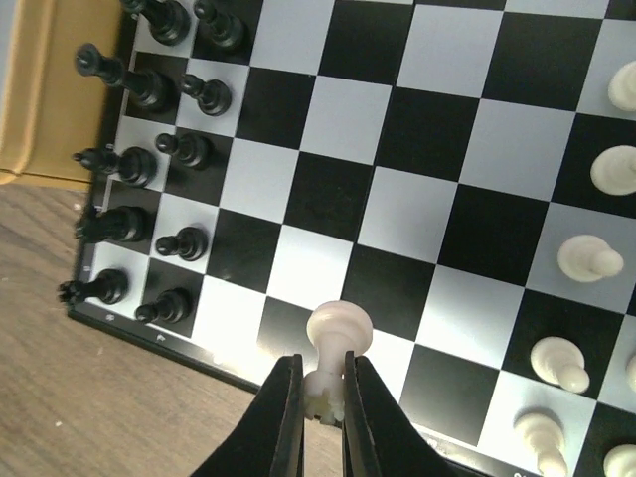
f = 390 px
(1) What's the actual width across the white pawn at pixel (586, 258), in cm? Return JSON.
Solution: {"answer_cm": 1.5}
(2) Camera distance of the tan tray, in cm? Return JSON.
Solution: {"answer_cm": 17.2}
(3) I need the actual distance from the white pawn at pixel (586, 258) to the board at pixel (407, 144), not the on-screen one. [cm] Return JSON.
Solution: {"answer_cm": 7.2}
